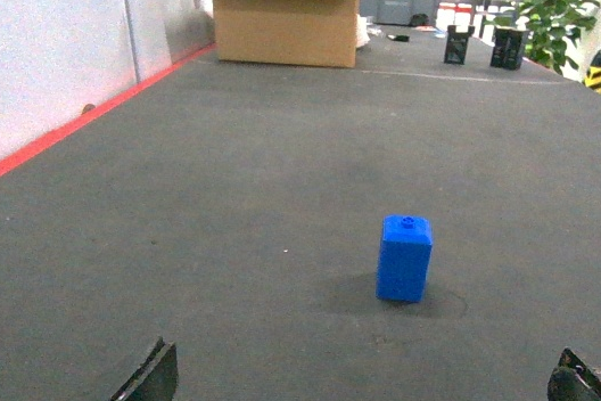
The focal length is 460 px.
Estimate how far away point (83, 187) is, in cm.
64.0
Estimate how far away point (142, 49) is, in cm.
120.8
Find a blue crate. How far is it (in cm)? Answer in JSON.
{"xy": [406, 239], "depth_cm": 41.3}
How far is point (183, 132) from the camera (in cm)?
86.4
